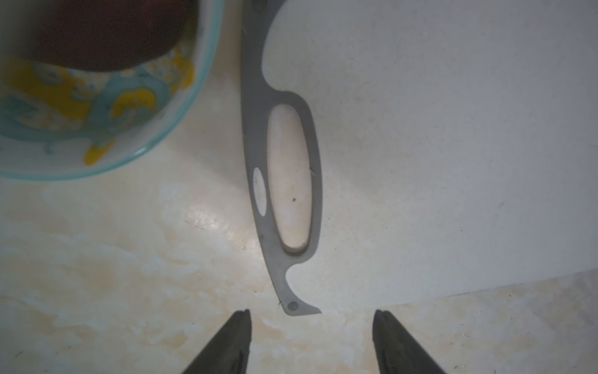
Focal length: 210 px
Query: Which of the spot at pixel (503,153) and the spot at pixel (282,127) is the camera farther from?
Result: the spot at pixel (503,153)
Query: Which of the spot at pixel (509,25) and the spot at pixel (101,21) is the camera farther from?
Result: the spot at pixel (509,25)
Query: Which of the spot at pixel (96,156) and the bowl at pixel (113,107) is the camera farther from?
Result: the bowl at pixel (113,107)
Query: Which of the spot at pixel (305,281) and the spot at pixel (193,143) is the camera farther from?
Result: the spot at pixel (305,281)
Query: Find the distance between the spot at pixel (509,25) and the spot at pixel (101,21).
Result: 0.207 metres
